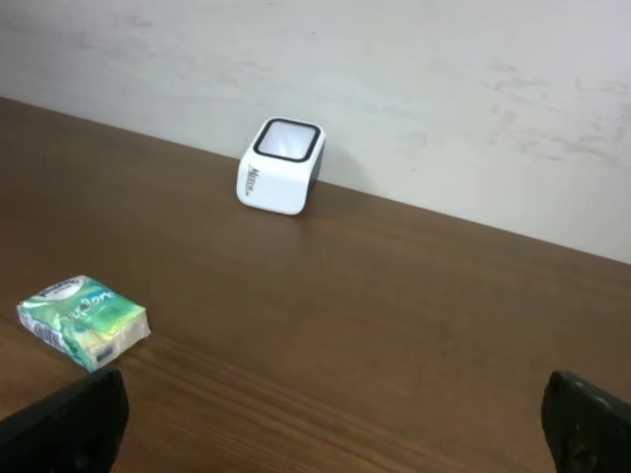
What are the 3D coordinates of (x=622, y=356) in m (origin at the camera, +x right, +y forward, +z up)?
(0.292, 0.391, -0.115)

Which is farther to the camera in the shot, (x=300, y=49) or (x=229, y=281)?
(x=300, y=49)

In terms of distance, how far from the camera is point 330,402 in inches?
11.96

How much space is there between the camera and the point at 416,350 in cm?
36.3

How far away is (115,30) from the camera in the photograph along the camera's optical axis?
2.213ft

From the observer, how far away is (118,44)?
682 millimetres

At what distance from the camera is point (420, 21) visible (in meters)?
0.52

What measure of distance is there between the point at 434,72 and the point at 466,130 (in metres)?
0.09

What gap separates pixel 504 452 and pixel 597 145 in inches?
16.08

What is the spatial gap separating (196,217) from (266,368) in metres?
0.25

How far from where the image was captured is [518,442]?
0.29m

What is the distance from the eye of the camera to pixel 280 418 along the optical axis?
288mm

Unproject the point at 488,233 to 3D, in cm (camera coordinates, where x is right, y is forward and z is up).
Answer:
(24.2, 58.6, 0.5)

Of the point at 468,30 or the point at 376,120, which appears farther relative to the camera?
the point at 376,120

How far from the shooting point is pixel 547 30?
0.48 metres

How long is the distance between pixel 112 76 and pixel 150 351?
564mm

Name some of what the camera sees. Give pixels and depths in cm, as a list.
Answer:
- scanner [280,167]: 52.6 cm
- wall [443,66]: 53.3 cm
- packet [83,322]: 30.1 cm

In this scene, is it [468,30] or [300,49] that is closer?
[468,30]
